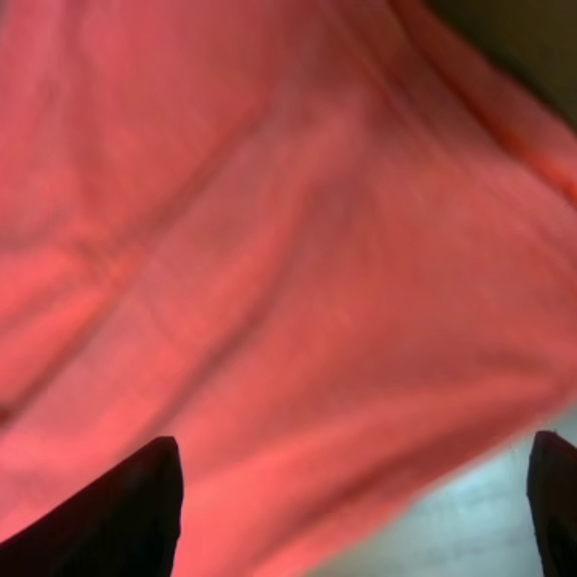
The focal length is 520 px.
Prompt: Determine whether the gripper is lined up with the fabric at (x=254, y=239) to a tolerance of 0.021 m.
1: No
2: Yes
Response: 1

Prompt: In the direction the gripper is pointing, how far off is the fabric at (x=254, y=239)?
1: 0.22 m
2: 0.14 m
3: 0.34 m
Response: 2

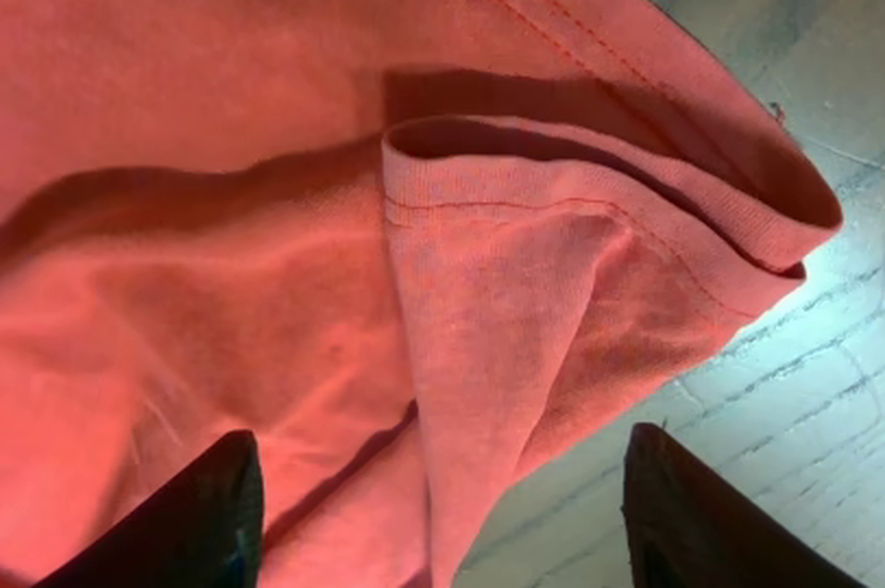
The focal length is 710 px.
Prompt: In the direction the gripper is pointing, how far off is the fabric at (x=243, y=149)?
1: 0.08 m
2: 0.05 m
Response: 1

